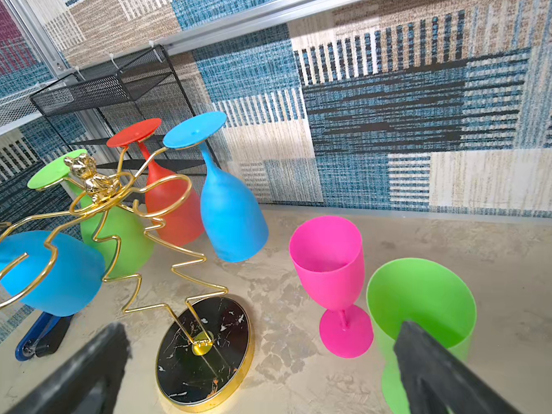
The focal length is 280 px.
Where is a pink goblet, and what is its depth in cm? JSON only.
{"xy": [325, 246], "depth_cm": 36.5}
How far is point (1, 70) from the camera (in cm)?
65.4
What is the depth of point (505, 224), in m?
0.455
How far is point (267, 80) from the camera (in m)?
0.543
